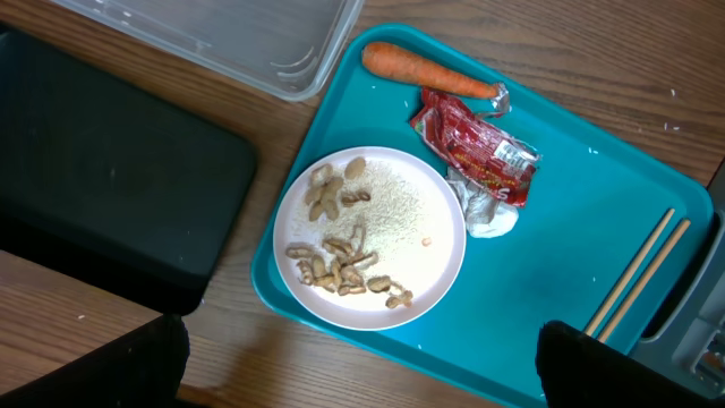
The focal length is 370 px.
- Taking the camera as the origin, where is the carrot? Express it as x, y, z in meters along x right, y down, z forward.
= (0.024, -0.123, 0.317)
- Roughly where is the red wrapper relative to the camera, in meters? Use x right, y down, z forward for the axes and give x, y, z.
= (0.107, -0.054, 0.346)
